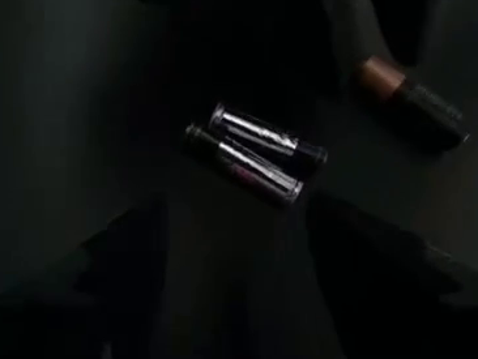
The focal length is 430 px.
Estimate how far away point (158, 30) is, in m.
0.18
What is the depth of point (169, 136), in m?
0.15
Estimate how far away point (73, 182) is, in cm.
14.0
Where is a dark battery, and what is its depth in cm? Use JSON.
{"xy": [212, 149], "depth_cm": 14.8}
